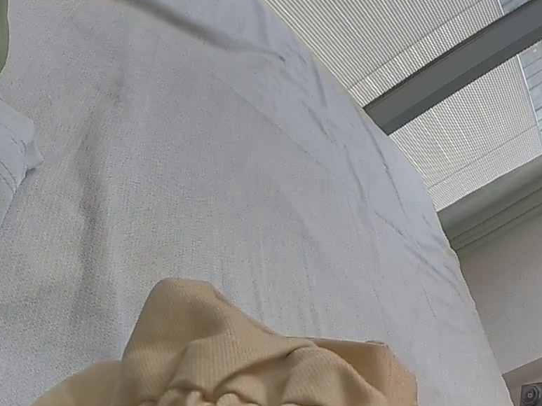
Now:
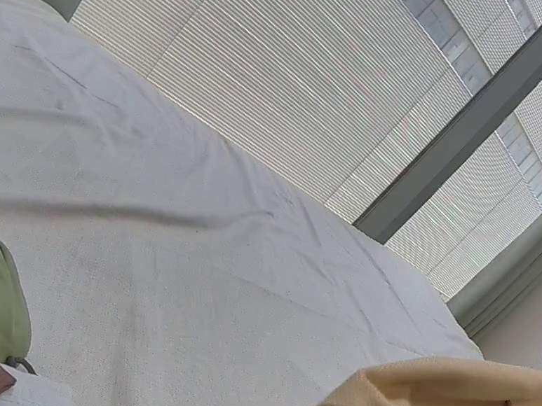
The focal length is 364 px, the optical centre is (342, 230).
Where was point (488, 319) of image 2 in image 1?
[469, 240]
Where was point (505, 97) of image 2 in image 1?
[539, 22]
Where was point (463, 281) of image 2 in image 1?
[453, 198]
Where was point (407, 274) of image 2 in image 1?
[404, 167]
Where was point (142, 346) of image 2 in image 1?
[123, 115]
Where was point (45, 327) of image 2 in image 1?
[23, 66]
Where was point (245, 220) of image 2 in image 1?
[253, 55]
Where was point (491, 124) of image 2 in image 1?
[523, 43]
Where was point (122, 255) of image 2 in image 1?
[121, 33]
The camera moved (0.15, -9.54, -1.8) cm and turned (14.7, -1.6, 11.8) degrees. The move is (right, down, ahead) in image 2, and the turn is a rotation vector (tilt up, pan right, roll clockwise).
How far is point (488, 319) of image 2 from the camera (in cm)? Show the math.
Match in image 1: (469, 240)
Lens distortion: too large to triangulate
Depth ≈ 196.3 cm
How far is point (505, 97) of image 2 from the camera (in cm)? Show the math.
Match in image 1: (539, 22)
Lens distortion: too large to triangulate
Depth ≈ 137.0 cm
